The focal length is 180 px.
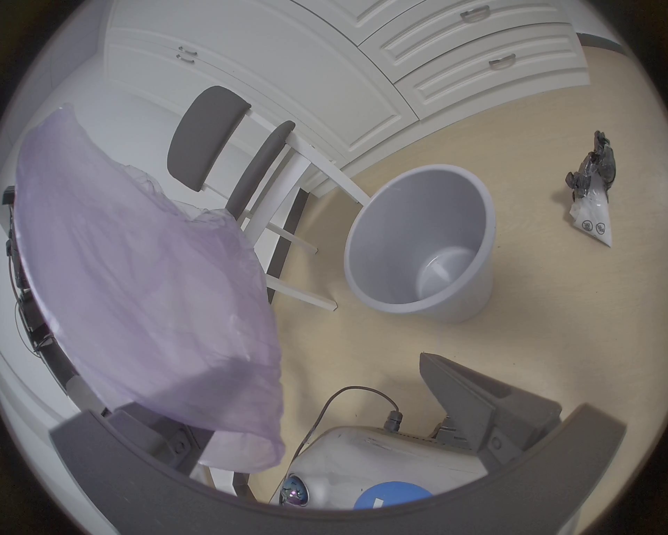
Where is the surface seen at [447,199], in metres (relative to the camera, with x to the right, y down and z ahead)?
(0.187, -0.114, 0.257)

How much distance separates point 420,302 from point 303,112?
34.32 inches

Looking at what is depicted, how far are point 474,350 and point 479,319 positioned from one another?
0.207 ft

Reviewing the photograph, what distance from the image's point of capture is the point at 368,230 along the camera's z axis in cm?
33.5

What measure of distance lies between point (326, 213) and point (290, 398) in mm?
938

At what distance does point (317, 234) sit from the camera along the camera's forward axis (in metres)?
0.983

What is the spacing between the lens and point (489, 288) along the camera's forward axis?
0.263 meters

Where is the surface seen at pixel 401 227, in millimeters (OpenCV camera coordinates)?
(138, -83, 351)

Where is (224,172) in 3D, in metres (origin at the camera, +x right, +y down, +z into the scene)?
(-0.637, -0.557, 0.873)

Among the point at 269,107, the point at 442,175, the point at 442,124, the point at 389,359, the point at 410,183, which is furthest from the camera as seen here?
the point at 269,107

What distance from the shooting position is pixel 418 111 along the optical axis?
524 millimetres

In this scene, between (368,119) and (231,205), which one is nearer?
(231,205)

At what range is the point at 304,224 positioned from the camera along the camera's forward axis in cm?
118.9

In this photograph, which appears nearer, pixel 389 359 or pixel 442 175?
pixel 442 175

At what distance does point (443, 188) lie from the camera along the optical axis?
24.3cm

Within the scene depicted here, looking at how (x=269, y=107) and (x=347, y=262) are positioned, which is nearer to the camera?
(x=347, y=262)

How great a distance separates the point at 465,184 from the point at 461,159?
0.427 meters

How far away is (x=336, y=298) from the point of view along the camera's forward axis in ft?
2.147

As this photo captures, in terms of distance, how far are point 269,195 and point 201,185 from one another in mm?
470

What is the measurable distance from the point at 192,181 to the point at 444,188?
0.798 m

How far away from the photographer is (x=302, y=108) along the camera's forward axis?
612mm

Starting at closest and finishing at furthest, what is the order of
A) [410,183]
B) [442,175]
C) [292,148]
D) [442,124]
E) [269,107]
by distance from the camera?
1. [442,175]
2. [410,183]
3. [292,148]
4. [442,124]
5. [269,107]

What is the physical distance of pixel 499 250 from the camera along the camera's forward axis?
30.4cm
